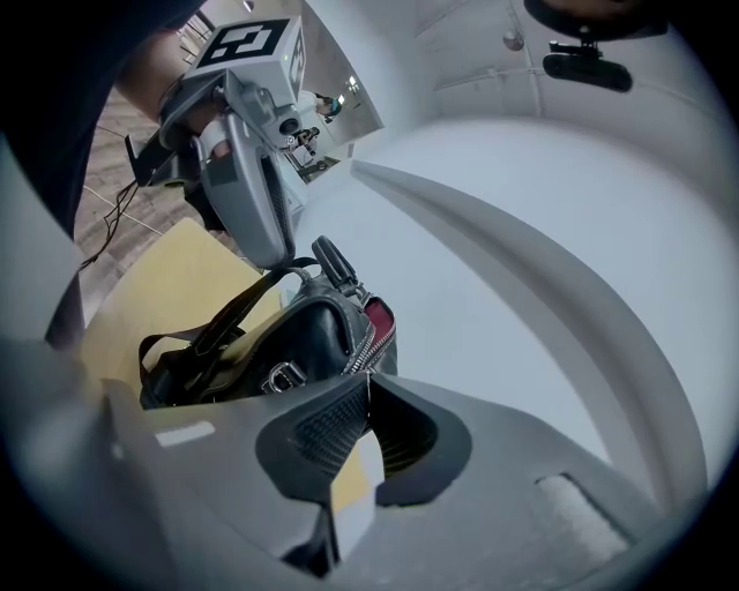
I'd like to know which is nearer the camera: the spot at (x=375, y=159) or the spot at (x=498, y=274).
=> The spot at (x=498, y=274) is the nearer one.
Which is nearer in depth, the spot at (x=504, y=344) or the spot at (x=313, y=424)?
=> The spot at (x=313, y=424), it seems.
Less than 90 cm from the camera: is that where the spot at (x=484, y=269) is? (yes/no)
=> Yes
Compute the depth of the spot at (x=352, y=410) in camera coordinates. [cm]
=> 8.2 cm or so.
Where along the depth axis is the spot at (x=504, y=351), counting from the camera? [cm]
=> 39.7 cm from the camera.
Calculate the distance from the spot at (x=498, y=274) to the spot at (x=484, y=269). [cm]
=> They're about 5.2 cm apart.
